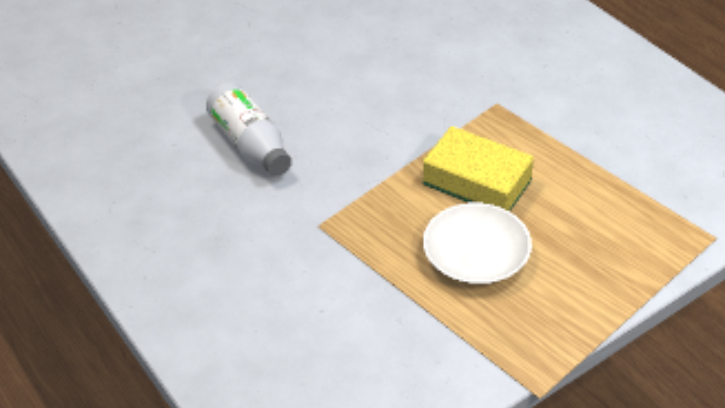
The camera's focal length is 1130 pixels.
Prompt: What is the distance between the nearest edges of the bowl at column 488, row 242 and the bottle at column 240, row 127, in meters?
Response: ~0.179 meters

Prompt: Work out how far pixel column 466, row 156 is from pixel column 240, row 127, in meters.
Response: ~0.258 meters

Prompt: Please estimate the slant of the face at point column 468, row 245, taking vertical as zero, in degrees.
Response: ~90°

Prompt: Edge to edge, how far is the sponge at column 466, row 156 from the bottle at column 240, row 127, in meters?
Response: ~0.147 meters

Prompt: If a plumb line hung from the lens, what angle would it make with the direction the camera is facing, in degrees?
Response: ~45°

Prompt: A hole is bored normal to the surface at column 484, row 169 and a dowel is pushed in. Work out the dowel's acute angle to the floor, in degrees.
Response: ~89°

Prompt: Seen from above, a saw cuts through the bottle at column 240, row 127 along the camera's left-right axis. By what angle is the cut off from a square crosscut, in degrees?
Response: ~30°

